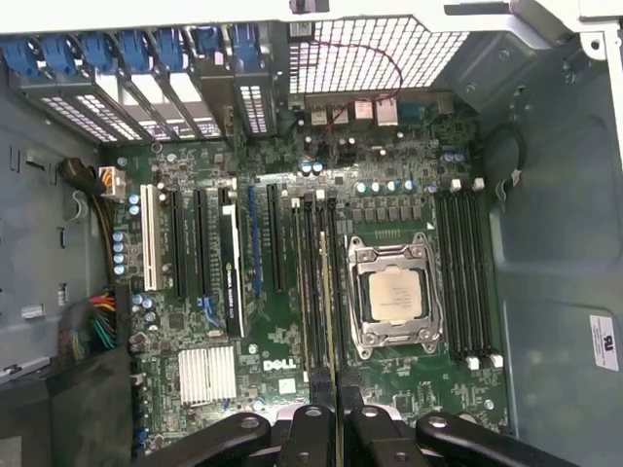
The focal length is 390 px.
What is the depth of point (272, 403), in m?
0.32
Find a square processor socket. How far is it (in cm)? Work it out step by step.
Position in the image: (394, 305)
Edges: (389, 245), (398, 345)
Apparent span = sqrt((398 - 389)^2 + (345 - 245)^2) = 100 px
Actual span: about 8.4 cm
Distance from the camera = focal length * actual span / apparent span = 390 * 8.4 / 100 = 32.8 cm
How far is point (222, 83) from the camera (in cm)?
23.3
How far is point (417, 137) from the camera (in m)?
0.34
